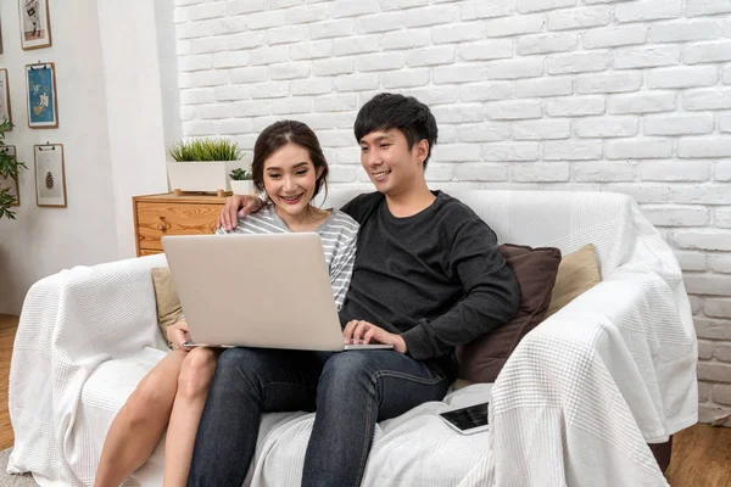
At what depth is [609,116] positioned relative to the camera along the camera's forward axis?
2416 mm

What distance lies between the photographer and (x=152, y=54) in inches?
126

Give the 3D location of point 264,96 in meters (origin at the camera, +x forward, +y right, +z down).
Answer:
(3.12, -0.41, -0.61)

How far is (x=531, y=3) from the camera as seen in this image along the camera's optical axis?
8.14ft

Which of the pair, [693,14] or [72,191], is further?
[72,191]

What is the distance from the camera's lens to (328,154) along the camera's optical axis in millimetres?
2984

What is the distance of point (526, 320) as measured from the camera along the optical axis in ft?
5.93

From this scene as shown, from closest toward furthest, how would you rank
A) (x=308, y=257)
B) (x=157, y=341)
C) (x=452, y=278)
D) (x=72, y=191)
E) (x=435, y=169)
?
(x=308, y=257)
(x=452, y=278)
(x=157, y=341)
(x=435, y=169)
(x=72, y=191)

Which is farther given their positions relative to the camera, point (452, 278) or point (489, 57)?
point (489, 57)

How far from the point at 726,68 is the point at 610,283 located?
3.19 ft

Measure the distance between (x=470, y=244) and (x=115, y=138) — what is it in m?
2.12

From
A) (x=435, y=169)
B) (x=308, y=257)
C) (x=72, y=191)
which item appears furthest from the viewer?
(x=72, y=191)

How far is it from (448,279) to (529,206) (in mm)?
365

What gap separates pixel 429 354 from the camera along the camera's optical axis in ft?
5.63

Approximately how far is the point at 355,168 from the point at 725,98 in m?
1.31

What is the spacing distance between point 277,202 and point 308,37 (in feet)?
3.98

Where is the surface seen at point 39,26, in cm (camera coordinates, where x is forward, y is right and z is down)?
(392, -169, -113)

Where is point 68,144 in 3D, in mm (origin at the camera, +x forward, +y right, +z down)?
(3955, -1555, -520)

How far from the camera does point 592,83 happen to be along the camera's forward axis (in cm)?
242

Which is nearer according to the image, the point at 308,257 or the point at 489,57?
the point at 308,257

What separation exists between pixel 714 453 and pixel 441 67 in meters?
1.53

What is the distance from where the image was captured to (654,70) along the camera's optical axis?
7.63 feet

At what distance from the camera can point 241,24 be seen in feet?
10.2
